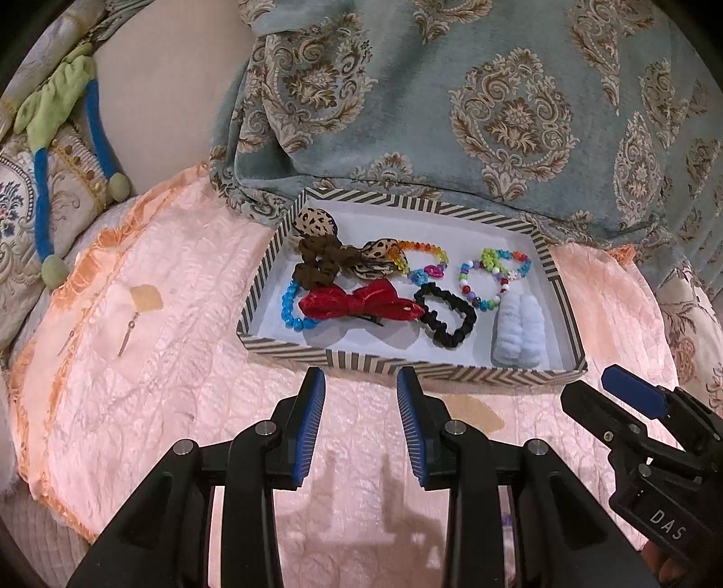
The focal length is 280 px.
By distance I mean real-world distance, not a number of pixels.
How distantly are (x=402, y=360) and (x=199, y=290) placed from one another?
236 millimetres

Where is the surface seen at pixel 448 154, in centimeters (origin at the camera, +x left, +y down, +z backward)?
(-12.3, -19.8, -34.6)

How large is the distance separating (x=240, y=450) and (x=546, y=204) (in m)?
0.477

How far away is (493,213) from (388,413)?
1.050 feet

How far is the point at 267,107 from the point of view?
30.8 cm

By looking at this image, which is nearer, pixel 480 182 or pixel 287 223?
pixel 287 223

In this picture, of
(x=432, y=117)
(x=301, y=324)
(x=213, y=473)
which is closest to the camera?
(x=213, y=473)

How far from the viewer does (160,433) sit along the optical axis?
6.70 inches

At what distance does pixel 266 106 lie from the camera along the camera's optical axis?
12.08 inches

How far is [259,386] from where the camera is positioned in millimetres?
215

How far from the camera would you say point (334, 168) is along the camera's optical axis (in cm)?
37.6

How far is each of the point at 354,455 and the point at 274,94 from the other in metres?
0.424

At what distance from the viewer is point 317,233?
30.7 centimetres

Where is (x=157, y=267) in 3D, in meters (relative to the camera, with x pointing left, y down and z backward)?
(0.271, -0.038, -0.299)

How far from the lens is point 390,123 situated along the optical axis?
344 millimetres

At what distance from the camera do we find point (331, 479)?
0.171 meters

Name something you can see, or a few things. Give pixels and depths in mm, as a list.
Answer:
- teal patterned blanket [498, 112]: 309 mm
- shallow striped box [289, 350]: 215 mm
- red bow clip [357, 301]: 247 mm
- black scrunchie [446, 314]: 273 mm
- white fluffy scrunchie [521, 330]: 226 mm
- brown scrunchie [317, 267]: 273 mm

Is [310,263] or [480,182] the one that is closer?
[310,263]
